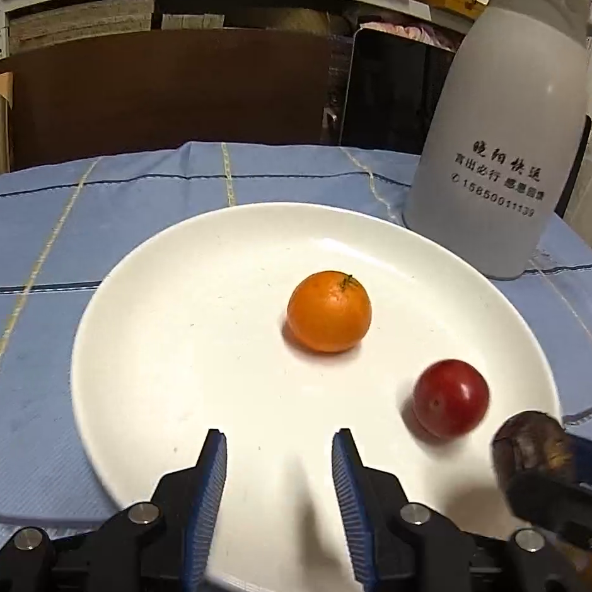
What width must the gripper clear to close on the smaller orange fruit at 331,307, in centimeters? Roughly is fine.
Around 4 centimeters across.

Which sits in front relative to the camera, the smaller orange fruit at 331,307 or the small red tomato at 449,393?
The small red tomato, by the look of it.

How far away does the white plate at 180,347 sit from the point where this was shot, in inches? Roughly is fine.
8 inches from the camera.

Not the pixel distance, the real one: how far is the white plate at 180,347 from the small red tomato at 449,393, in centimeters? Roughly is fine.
About 14 centimeters apart.

